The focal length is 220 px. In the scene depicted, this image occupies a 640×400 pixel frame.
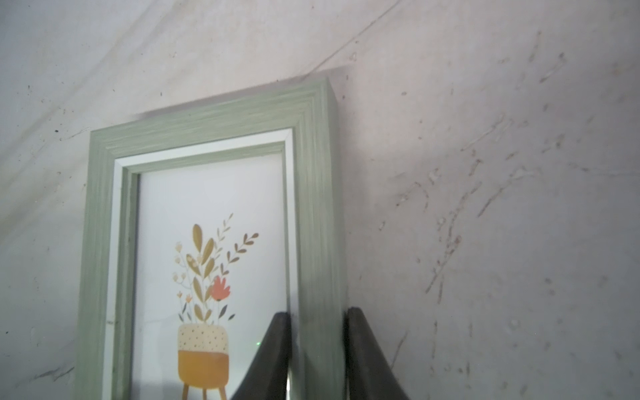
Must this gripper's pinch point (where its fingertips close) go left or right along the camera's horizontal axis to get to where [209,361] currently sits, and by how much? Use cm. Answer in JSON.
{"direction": "left", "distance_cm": 5.4}

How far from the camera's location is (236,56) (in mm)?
129

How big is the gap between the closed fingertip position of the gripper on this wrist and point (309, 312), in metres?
0.006

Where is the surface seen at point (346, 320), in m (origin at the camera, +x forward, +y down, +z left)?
(0.093, 0.048, -0.013)

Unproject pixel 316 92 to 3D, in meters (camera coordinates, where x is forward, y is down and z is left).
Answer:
(0.105, -0.045, 0.000)

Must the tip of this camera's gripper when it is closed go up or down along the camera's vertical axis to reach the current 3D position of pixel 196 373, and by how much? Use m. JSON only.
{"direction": "down", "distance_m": 0.033}

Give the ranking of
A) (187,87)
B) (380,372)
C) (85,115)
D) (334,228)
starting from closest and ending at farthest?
(380,372) → (334,228) → (187,87) → (85,115)

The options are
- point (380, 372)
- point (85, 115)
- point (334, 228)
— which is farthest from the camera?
point (85, 115)

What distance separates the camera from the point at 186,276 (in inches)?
4.66

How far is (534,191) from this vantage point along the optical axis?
3.30 inches

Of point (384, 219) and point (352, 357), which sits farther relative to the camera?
point (384, 219)

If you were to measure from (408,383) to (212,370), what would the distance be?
9.2 cm

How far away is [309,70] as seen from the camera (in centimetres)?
11.4

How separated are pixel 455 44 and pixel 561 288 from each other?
0.316ft

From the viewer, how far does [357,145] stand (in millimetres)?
104

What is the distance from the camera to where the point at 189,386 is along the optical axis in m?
0.114

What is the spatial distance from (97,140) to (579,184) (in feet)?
0.743

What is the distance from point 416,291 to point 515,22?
10.9 centimetres

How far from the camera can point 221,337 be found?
111 mm

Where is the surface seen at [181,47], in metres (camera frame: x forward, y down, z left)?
(0.144, -0.089, 0.086)

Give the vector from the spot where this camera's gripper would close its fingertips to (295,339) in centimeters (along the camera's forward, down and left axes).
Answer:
(0.0, 0.6, 0.9)

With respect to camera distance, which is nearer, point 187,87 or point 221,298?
point 221,298

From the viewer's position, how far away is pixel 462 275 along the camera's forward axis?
0.290 ft

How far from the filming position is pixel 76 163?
0.170m

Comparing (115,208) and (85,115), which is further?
(85,115)

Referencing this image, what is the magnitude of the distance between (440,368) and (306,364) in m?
0.053

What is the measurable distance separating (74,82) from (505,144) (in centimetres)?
29.1
